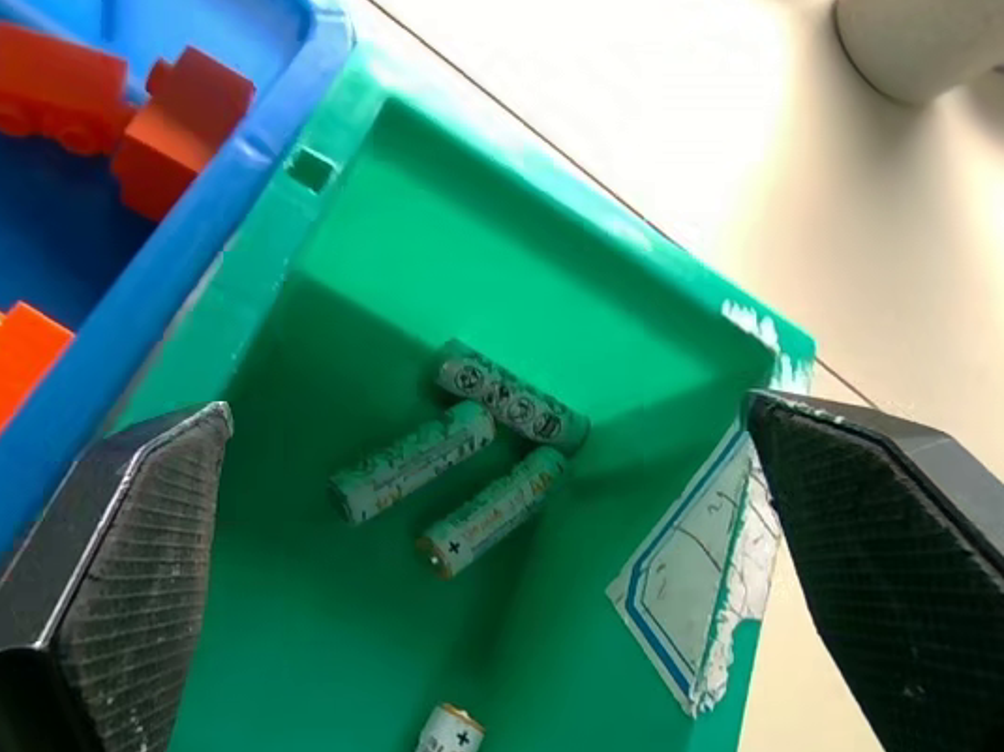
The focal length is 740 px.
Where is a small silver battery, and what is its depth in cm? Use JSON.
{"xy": [464, 535], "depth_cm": 20.4}
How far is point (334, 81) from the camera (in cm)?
14.5
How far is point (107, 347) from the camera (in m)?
0.113
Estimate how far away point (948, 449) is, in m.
0.071
